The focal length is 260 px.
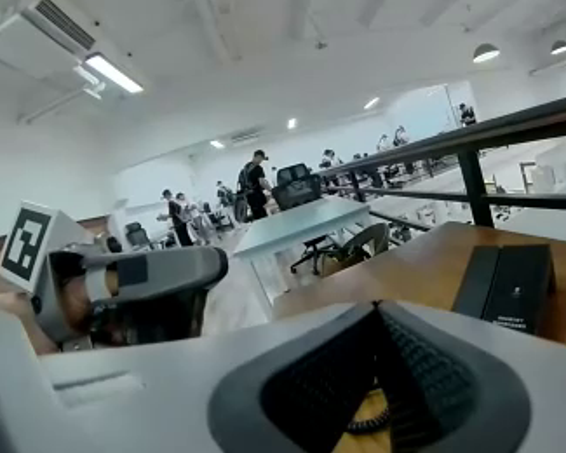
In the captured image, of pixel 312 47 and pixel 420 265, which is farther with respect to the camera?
pixel 312 47

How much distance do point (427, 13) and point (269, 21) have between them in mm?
3166

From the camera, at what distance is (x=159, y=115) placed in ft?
16.699

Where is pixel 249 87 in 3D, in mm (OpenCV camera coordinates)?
(-762, -2621, 4828)

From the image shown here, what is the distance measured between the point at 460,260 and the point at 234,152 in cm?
585.1

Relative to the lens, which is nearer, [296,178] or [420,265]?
[420,265]

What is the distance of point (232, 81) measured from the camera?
4799 millimetres

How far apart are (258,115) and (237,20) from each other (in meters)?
1.805

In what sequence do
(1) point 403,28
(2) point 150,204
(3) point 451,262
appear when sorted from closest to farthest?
(3) point 451,262 → (1) point 403,28 → (2) point 150,204

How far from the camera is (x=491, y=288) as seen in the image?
0.977 feet

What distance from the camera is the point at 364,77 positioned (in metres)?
4.534

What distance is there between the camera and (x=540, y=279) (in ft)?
0.808

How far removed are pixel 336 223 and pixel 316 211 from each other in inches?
18.12

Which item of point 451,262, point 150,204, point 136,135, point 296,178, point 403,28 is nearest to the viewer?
point 451,262

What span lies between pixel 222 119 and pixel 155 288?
541.5 cm

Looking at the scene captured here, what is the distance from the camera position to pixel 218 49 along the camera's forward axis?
419.3cm

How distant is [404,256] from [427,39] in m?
5.756

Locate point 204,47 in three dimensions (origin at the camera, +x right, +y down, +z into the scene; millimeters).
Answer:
(-1585, -3036, 4190)

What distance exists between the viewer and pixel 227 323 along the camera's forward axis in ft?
10.692

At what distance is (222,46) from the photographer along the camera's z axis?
4.050 m

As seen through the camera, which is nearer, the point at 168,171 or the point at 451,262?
the point at 451,262

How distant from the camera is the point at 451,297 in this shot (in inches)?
17.68

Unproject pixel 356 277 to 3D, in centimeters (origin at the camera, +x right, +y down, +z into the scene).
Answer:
(19.5, 14.6, 71.5)
